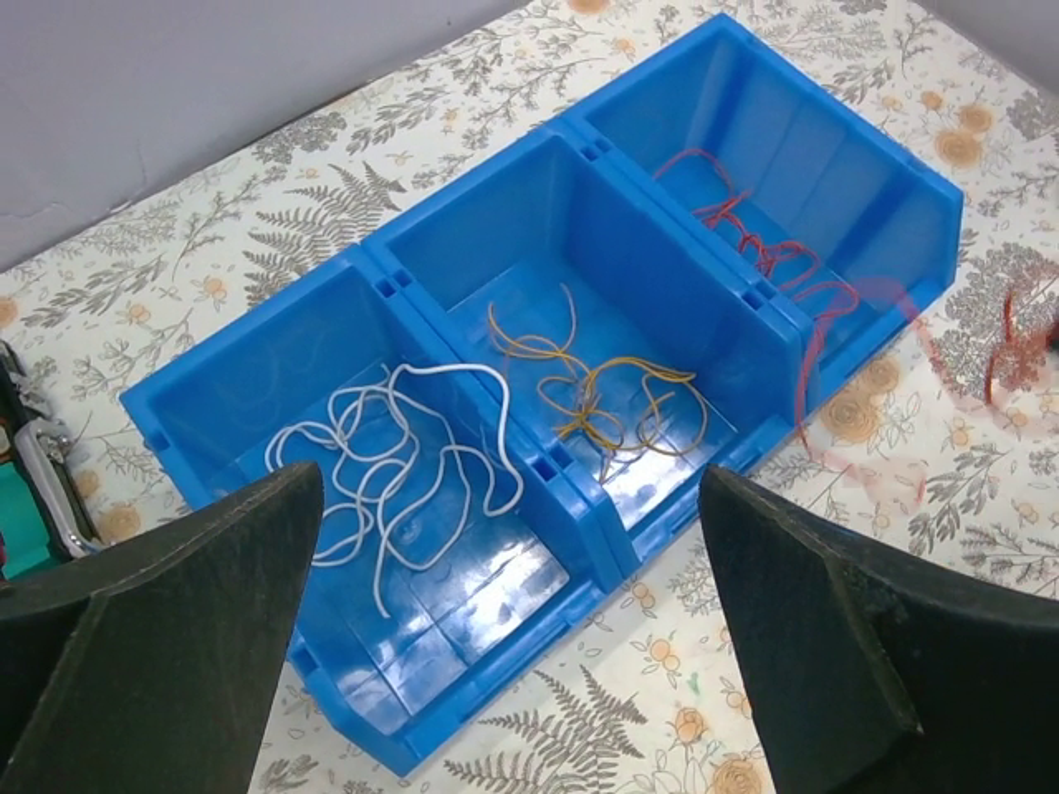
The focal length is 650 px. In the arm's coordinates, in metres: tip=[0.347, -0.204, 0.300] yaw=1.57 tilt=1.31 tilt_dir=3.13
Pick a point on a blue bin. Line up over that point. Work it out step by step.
Blue bin: pixel (399, 682)
Where the gripper would land: (504, 617)
Gap right in the picture ≈ -0.062 m
Gap up in the picture ≈ -0.038 m
Picture right, in the arm's axes = (cos(yaw), sin(yaw)) = (cos(1.57), sin(1.57)) = (0.001, 1.000)
Picture up, in the arm's axes = (-sin(yaw), cos(yaw)) = (-1.000, 0.001)
Move = gap right × picture right + gap up × picture up = -0.062 × (0.001, 1.000) + (-0.038) × (-1.000, 0.001) = (0.038, -0.062) m
New position = tip + move = (0.347, -0.204) + (0.038, -0.062) = (0.385, -0.266) m
Distance to move = √(0.038² + (-0.062)²) = 0.073 m
Lined up to begin with (within 0.02 m)? 0.073 ≥ 0.02, so no
